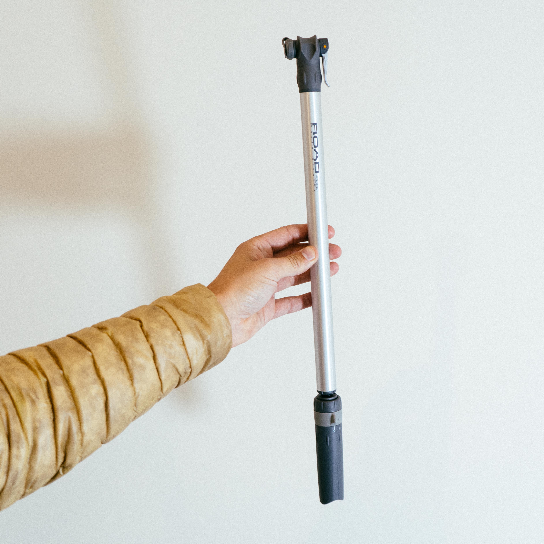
Figure out the length of the jacket cuff. Give it in mm. Roughly is fine. Just the number.
76

How far away does the jacket cuff sit from the point where this was shot in mm? Roughly is fine. Just the number.
612

Guess how far the black rubber grip is from the lens. Give it in mm. Roughly is fine. Just the number.
689

40 mm wide hole, the black rubber grip pass or not
Yes.

The black rubber grip, the silver metal tube: bigger?
silver metal tube

Measure the straight-line distance from the silver metal tube at (x=317, y=241) to the black rubber grip at (x=329, y=451). Give it in mm. Roughly is fine. Just the number.
211

For a two-finger grasp, how wide is the silver metal tube in mm? Roughly is fine. Just the number.
17

